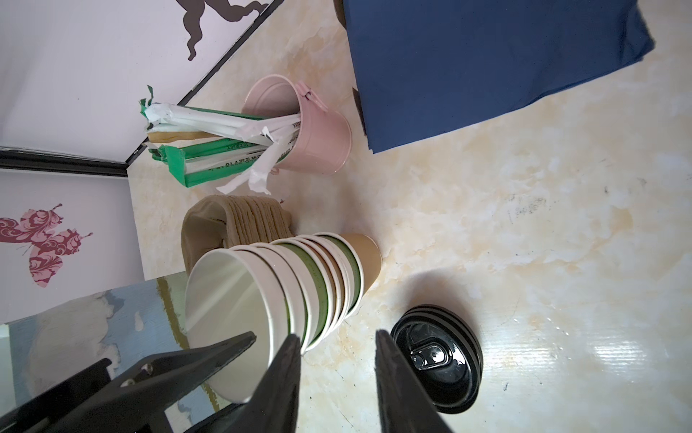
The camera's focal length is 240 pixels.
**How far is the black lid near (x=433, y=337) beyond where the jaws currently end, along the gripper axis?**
11.7 cm

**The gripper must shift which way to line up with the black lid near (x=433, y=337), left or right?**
right

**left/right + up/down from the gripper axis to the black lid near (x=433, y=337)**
10.4 cm right and 14.9 cm down

